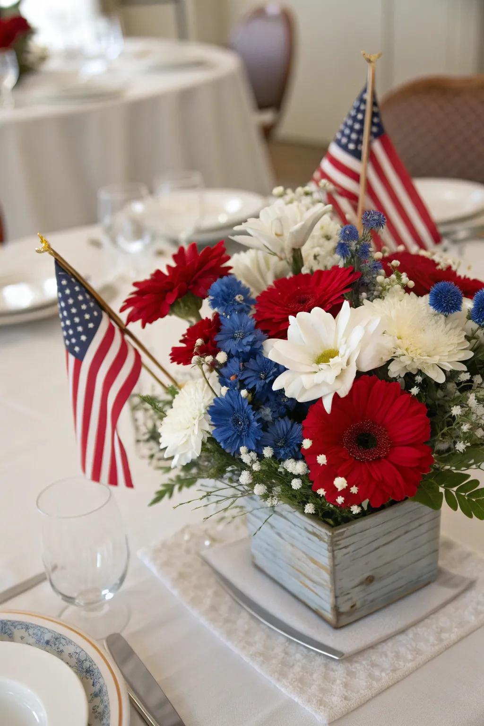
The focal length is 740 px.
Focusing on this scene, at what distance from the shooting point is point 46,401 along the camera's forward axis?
106cm

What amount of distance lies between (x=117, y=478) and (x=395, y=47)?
4.82 metres

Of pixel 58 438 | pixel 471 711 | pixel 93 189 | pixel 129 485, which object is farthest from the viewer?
pixel 93 189

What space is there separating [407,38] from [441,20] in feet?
0.85

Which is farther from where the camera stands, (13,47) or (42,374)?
(13,47)

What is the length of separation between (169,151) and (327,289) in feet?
7.21

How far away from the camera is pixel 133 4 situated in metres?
5.77

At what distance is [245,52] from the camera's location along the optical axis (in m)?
4.04

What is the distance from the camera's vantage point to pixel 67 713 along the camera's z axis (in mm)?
529

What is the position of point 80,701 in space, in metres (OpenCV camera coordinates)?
(-0.12, 0.24, 0.53)

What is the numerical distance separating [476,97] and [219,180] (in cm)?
115

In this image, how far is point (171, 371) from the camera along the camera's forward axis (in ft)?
3.39

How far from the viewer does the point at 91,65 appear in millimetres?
3119

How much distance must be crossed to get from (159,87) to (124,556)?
225cm

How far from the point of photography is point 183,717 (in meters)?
0.57

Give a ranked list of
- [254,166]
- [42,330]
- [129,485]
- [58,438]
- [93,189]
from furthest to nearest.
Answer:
[254,166] → [93,189] → [42,330] → [58,438] → [129,485]

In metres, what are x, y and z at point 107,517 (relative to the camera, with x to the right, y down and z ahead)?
(-0.11, 0.13, 0.63)

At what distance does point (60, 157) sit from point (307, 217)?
6.40 ft

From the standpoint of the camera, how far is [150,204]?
53.8 inches

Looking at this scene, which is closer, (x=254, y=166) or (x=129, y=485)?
(x=129, y=485)

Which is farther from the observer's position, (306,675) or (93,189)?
(93,189)

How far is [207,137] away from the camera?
2.67m

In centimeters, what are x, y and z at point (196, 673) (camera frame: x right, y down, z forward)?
(-4, 25, 61)
